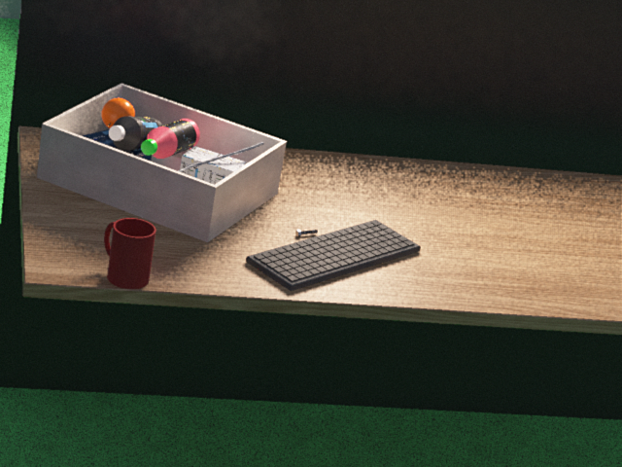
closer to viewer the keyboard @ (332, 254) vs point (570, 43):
keyboard @ (332, 254)
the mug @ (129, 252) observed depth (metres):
3.31
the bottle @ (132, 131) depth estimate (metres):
3.68
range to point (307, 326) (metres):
4.46
